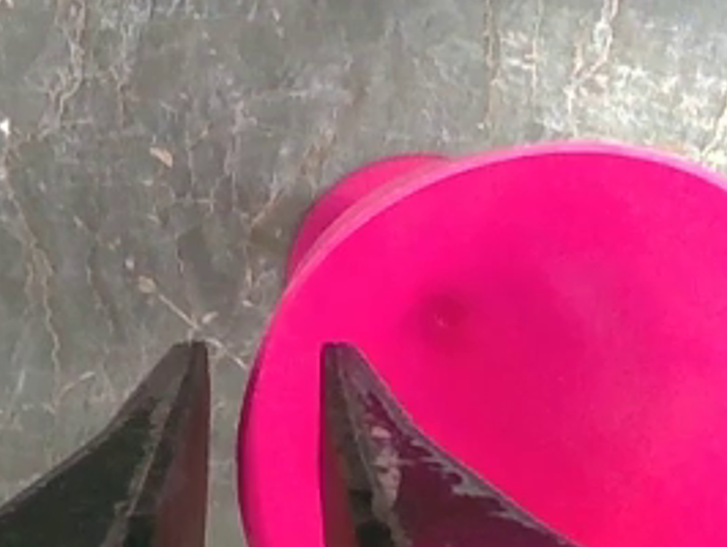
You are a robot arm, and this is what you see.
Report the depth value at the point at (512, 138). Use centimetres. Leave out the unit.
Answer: 30.3
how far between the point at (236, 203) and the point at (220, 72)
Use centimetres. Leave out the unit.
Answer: 3.7
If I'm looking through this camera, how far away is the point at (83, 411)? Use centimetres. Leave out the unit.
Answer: 30.3
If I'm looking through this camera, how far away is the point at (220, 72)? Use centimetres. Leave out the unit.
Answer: 29.3
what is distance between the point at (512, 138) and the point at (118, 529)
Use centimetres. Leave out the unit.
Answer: 23.6
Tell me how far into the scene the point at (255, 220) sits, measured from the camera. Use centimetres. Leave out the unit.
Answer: 29.9
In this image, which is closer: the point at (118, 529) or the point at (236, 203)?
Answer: point at (118, 529)
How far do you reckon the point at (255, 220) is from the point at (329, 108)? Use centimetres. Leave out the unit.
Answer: 3.8
